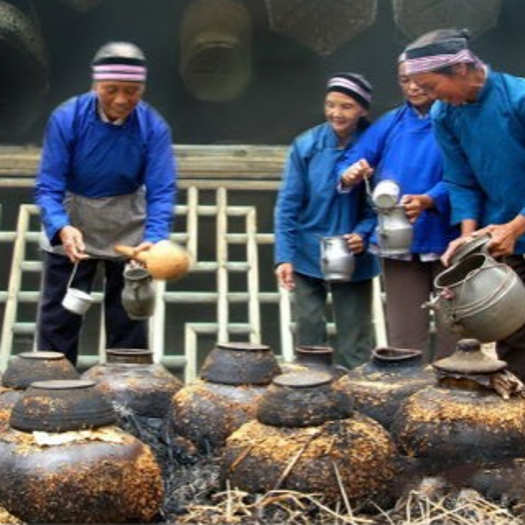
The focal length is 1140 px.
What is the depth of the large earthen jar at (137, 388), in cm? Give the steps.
Endpoints: (104, 354), (170, 406)
Real span ~ 29.0 cm
Apparent span = sqrt((170 - 104)**2 + (406 - 354)**2) = 84 px
Distance = focal length * real span / apparent span = 1140 * 29.0 / 84 = 393.6 cm
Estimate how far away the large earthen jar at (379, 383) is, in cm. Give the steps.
Endpoints: (416, 350), (357, 411)
Real span ~ 27.2 cm
Apparent span = sqrt((416 - 357)**2 + (411 - 350)**2) = 85 px
Distance = focal length * real span / apparent span = 1140 * 27.2 / 85 = 364.8 cm
